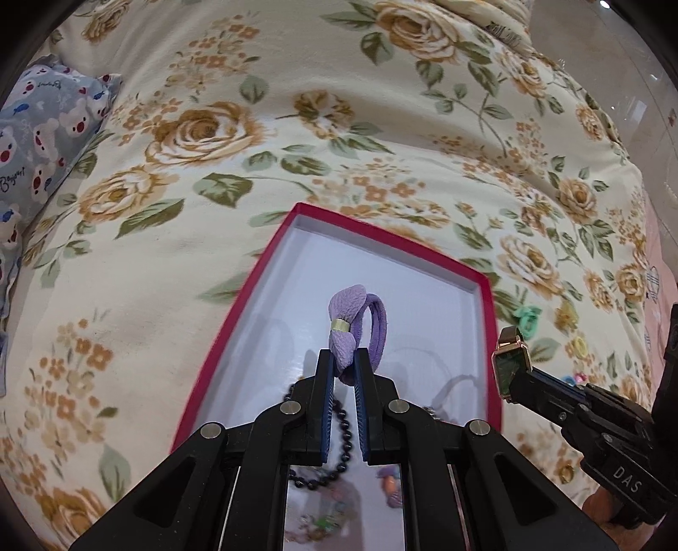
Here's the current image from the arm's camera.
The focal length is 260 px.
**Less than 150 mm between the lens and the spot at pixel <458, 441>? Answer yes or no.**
yes

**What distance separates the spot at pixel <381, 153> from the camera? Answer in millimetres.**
383 mm

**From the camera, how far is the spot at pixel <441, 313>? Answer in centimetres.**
24.2 cm

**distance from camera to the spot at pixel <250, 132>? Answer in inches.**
12.8 in

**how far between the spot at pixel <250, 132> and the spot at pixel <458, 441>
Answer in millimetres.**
423 mm

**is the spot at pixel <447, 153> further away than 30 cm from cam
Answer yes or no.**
yes

